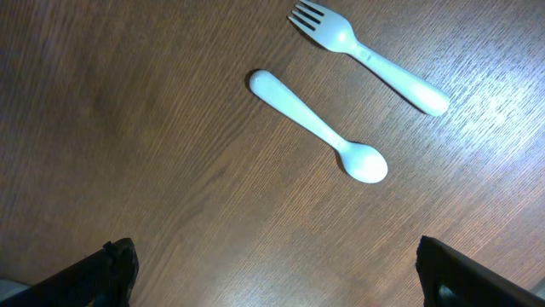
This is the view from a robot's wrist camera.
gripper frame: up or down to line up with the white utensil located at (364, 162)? Down.
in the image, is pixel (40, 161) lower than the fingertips No.
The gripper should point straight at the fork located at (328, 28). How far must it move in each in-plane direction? 45 millimetres right, 70 millimetres up.
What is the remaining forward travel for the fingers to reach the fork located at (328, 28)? 170 millimetres.
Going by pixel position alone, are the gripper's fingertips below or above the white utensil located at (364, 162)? Below.
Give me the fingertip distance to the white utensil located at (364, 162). 189 millimetres.
